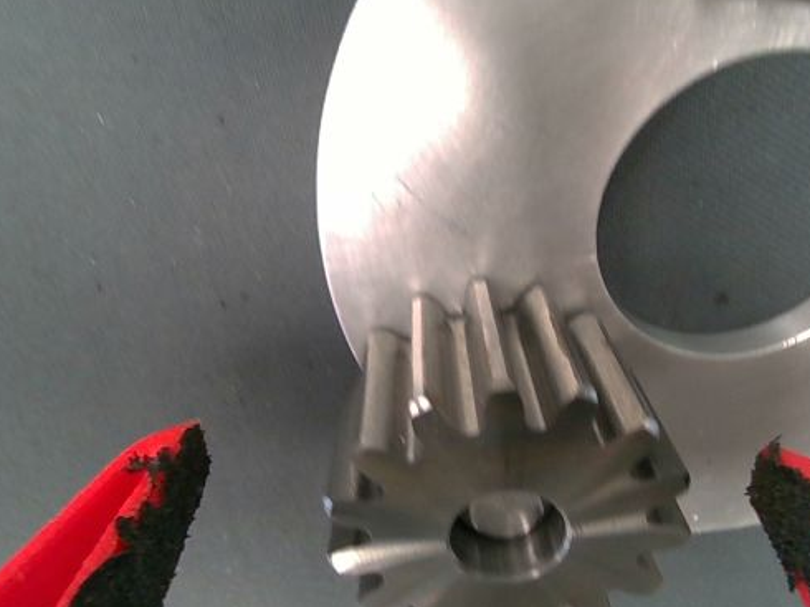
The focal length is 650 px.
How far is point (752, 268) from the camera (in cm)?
11.2
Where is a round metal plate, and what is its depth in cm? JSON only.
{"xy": [519, 33], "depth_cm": 8.4}
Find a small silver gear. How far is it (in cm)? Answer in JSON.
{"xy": [508, 478], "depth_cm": 8.3}
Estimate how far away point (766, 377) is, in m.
0.118
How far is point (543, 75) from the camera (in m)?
0.087
